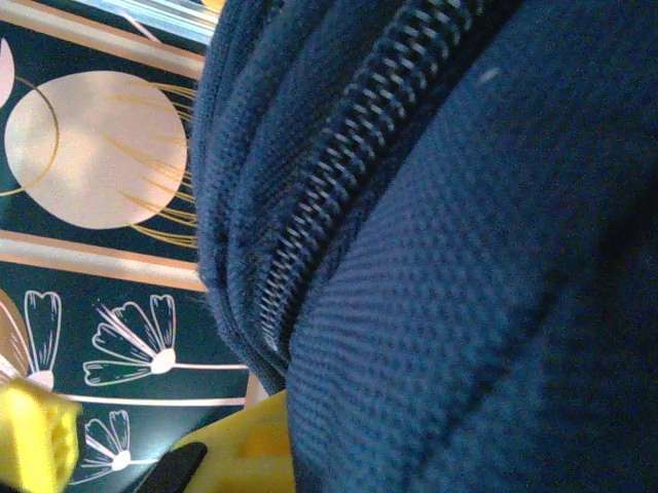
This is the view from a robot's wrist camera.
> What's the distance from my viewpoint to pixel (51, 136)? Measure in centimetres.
~60.3 cm.
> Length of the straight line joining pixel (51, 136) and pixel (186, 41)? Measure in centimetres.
~26.5 cm.
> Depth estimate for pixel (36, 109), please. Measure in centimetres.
~60.0 cm.
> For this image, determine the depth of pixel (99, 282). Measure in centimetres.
~60.3 cm.
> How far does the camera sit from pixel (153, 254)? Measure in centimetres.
~63.3 cm.
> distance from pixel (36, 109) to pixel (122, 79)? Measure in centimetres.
~13.1 cm.
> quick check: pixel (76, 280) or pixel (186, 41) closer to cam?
Pixel (76, 280).
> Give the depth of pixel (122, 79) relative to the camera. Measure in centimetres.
~64.3 cm.
